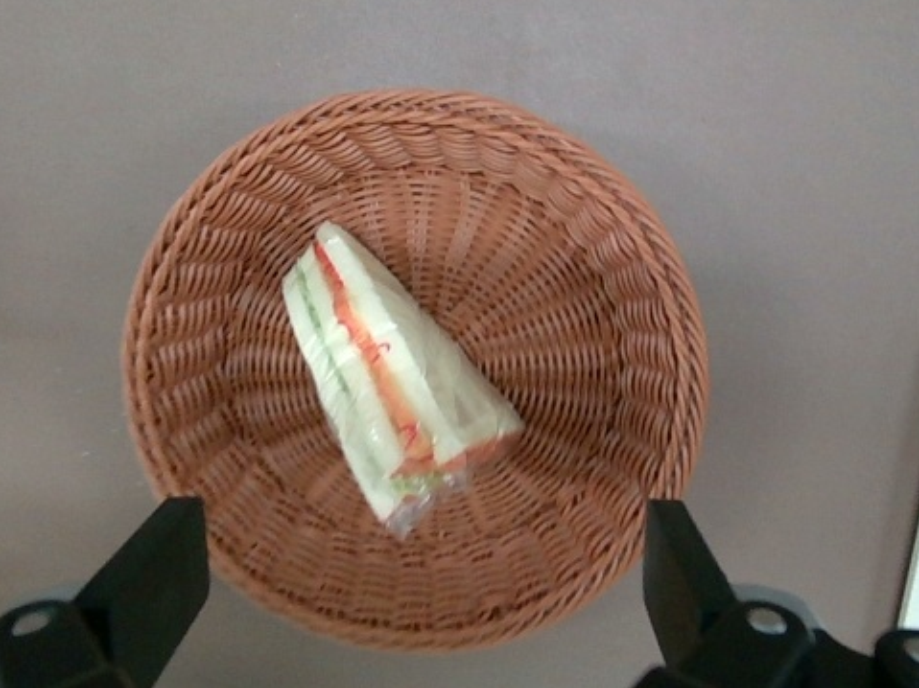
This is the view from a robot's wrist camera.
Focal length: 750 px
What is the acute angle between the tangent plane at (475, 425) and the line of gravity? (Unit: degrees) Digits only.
8
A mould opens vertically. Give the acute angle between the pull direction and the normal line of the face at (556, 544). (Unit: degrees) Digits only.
57
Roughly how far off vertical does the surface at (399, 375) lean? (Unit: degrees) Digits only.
47
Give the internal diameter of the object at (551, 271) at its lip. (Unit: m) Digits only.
0.27
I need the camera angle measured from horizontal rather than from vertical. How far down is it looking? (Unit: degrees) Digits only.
75
